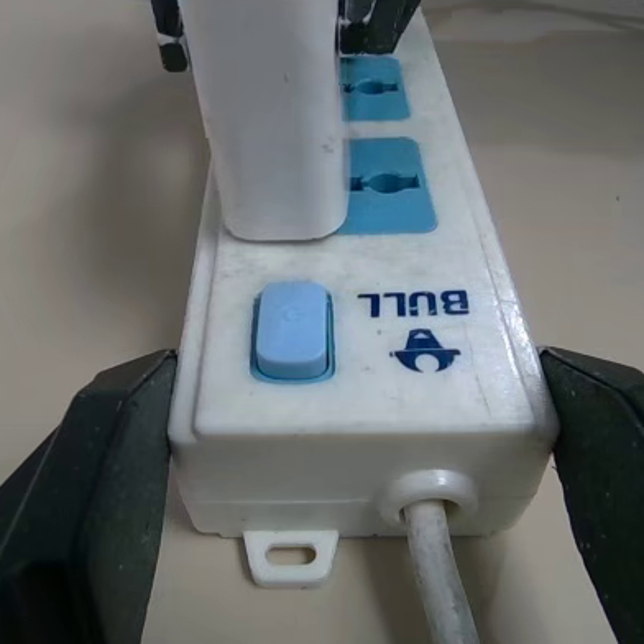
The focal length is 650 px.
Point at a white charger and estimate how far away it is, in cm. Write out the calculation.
Position in the image: (262, 84)
Edge pixels: (197, 85), (339, 82)
Apparent span = sqrt((339 - 197)**2 + (85 - 82)**2) = 142 px
True span ~ 2.2 cm
Distance = focal length * true span / apparent span = 650 * 2.2 / 142 = 10.1 cm
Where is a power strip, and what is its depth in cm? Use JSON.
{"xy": [367, 362], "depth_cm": 10.1}
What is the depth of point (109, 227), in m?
0.17
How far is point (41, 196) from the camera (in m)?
0.18
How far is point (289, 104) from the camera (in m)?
0.10
